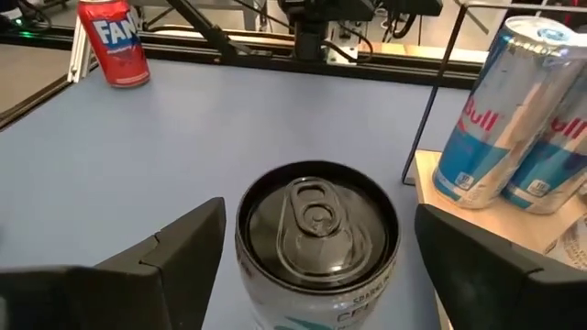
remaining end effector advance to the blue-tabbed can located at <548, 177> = 107 millimeters
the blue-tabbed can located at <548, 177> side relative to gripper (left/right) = Right
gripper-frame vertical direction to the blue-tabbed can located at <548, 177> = Down
